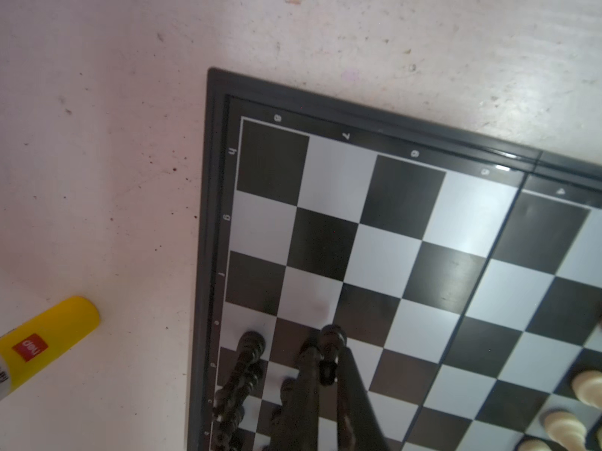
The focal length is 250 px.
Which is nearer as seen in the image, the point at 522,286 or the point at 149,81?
the point at 522,286

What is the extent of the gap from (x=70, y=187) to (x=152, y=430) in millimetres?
179

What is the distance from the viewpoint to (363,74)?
10.6 cm

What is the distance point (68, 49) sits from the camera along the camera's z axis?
0.425 feet

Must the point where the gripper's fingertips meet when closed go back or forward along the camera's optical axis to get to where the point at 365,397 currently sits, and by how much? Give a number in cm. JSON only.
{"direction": "back", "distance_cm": 2.5}

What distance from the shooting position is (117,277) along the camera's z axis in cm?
16.8

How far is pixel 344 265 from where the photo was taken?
11.2cm

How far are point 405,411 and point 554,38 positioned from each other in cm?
17.2

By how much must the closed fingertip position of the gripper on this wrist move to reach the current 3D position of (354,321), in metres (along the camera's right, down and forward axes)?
(0.018, -0.006, 0.026)

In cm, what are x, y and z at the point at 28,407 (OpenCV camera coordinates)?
(-21.8, 13.8, 23.0)

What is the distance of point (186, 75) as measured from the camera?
0.399 ft

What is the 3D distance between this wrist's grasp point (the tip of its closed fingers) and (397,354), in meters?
0.049

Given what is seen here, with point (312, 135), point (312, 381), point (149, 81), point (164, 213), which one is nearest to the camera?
point (312, 381)

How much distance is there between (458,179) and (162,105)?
137 mm

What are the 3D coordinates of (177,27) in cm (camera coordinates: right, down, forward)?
(-5.4, -8.2, 11.6)

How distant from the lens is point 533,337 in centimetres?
10.5

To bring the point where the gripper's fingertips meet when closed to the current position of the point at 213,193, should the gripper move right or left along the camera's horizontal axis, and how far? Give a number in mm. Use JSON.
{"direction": "left", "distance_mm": 45}

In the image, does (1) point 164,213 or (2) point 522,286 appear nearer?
(2) point 522,286

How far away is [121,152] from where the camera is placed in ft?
0.462

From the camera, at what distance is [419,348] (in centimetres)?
11.8

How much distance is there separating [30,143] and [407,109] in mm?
196

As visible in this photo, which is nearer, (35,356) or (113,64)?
(113,64)

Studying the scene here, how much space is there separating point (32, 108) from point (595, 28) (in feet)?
0.839

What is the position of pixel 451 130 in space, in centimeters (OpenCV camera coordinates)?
(5.5, -3.3, 8.7)

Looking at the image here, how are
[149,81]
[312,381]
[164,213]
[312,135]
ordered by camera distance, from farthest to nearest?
[164,213] → [149,81] → [312,135] → [312,381]

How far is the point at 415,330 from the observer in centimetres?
11.5

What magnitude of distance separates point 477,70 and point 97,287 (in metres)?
0.235
